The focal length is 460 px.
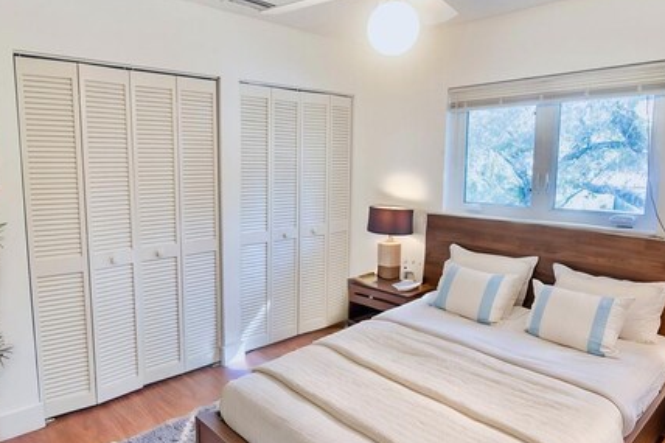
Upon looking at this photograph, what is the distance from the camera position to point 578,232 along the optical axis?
3.00 meters

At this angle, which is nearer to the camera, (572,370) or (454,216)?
(572,370)

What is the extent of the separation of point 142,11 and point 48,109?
790 millimetres

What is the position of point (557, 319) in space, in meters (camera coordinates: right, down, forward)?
(1.17, 0.52, 2.60)

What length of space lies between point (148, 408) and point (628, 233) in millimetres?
3053

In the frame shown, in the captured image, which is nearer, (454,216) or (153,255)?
(153,255)

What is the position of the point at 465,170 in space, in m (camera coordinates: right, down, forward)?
(0.99, -0.39, 3.64)

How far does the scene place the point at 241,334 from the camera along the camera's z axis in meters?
3.43

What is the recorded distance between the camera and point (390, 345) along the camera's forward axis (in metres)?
2.43

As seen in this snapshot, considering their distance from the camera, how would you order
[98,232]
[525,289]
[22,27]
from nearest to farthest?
[22,27], [98,232], [525,289]

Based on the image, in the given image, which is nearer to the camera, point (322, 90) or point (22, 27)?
point (22, 27)

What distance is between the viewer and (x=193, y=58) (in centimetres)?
286

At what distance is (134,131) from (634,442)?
294 centimetres

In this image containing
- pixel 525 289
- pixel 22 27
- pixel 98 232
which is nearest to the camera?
pixel 22 27

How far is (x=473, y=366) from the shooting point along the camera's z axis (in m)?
2.24

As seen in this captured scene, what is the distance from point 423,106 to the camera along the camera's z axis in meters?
3.71

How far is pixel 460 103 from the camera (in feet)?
11.6

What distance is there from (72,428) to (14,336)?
626mm

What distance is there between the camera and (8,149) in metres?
2.20

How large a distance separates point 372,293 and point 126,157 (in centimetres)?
205

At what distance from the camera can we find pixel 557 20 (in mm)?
3041

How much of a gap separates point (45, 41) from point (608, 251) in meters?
3.35

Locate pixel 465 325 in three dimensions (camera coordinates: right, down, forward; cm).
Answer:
(75, 60, 278)
